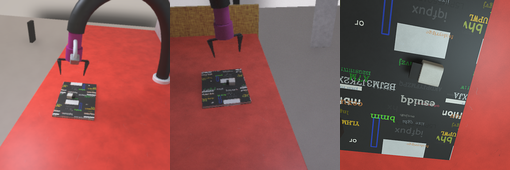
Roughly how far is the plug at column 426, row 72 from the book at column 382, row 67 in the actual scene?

Roughly 0.051 m in a straight line.

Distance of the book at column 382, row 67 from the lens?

I'd say 0.213 m.

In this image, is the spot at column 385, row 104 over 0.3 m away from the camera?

no

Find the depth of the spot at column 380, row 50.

The camera is 0.206 m from the spot at column 380, row 50.

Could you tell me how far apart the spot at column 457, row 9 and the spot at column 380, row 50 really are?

The distance is about 0.090 m.

